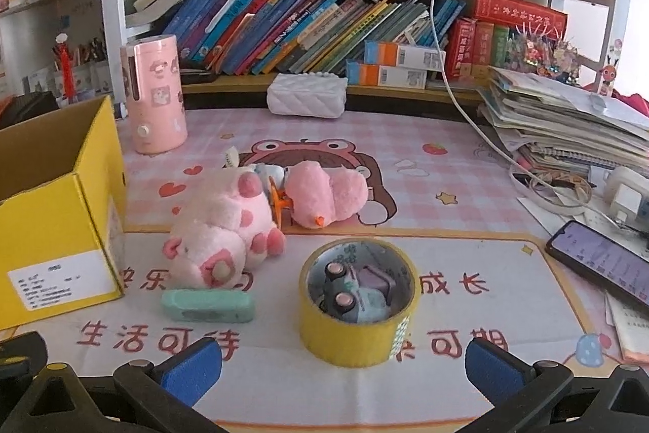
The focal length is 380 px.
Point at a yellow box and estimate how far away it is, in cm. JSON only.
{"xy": [38, 191], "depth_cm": 18.9}
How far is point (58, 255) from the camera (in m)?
0.221
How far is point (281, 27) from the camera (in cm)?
60.4
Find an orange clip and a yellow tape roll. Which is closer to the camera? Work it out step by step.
Orange clip: pixel (280, 201), depth ~ 33.0 cm
Yellow tape roll: pixel (339, 343), depth ~ 22.8 cm
Comparison: 22.8 < 33.0
Answer: yellow tape roll
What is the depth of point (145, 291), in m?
0.280
